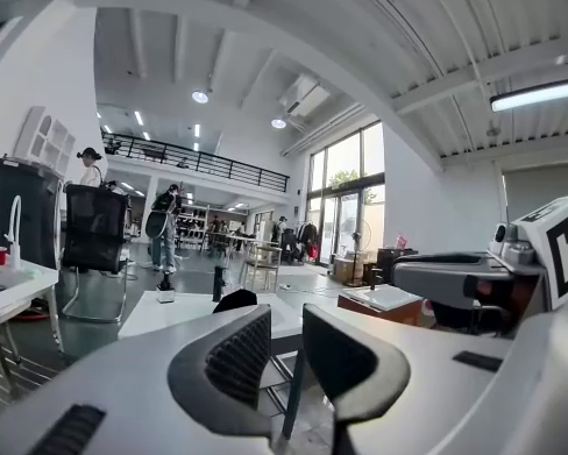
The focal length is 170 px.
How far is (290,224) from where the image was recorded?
21.009ft

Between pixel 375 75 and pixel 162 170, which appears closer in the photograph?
pixel 375 75

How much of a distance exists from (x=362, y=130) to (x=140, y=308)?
225.76 inches

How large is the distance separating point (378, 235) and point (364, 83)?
10.853 ft

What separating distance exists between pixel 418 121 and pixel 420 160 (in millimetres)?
1376

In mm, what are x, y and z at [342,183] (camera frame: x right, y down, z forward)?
(1772, -1324, 5043)

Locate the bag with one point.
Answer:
(236, 300)

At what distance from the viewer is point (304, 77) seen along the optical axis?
368.1 cm

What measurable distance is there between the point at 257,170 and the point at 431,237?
5756mm

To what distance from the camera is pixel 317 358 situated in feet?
0.279

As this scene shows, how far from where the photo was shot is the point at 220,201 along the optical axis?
6100 millimetres

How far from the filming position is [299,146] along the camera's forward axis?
6146mm

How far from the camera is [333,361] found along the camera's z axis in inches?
2.90

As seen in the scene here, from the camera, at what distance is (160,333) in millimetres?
61

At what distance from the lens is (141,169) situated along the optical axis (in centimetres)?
449.5

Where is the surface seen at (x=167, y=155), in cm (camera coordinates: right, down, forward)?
(-387.8, -235.7, 491.7)

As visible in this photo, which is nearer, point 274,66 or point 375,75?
point 375,75

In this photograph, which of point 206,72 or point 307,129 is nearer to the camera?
point 206,72
